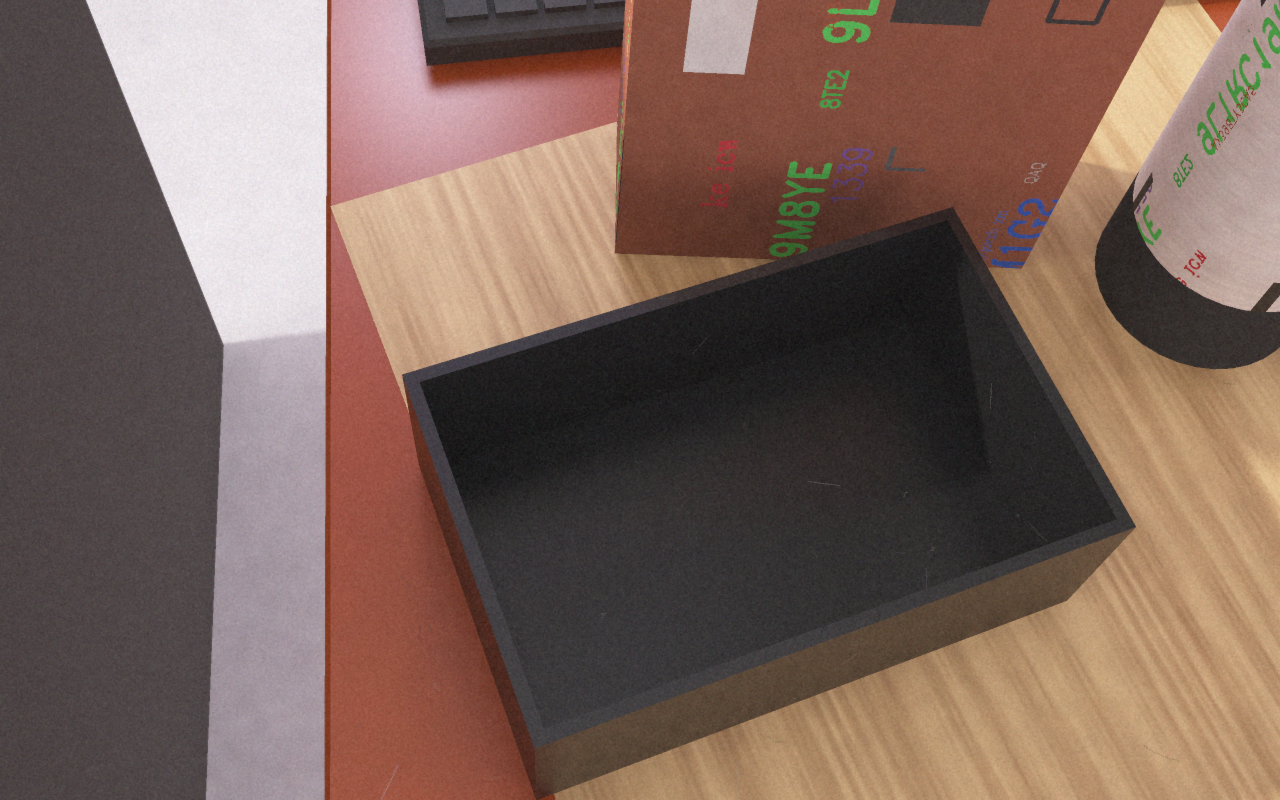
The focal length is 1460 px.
Operator: Work out whether the spot at pixel (191, 220) or the bin seen at (754, 493) is the more distant one.
Robot: The spot at pixel (191, 220).
Operator: I'd like the distance from the camera to the spot at pixel (829, 465).
Robot: 49.2 cm.
Operator: Is the distance from the camera to the spot at pixel (23, 699) smaller than the distance from the camera to the spot at pixel (151, 352)?
Robot: Yes.
Operator: What's the spatial distance between the spot at pixel (702, 183) and the bin seen at (754, 493)?
Robot: 10.5 cm.
Operator: How far is the spot at pixel (514, 501) from me, looking through this camera?
Robot: 48.0 cm.
